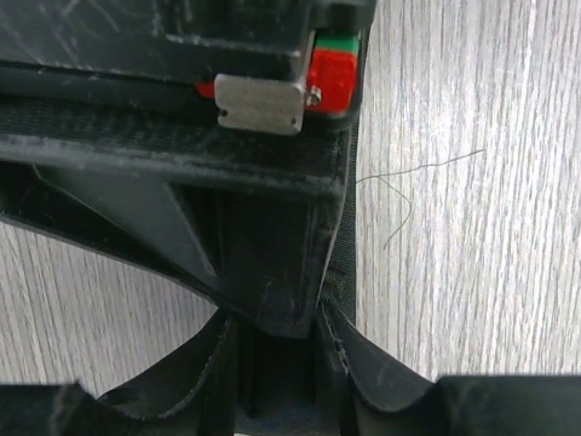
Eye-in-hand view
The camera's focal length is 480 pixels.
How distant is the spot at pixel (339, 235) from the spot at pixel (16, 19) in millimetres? 111
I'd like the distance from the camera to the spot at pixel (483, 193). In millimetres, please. 148
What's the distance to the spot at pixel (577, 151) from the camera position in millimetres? 144
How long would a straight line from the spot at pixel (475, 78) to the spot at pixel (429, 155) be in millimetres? 25
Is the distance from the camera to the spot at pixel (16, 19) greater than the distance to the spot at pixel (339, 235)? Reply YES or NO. NO.
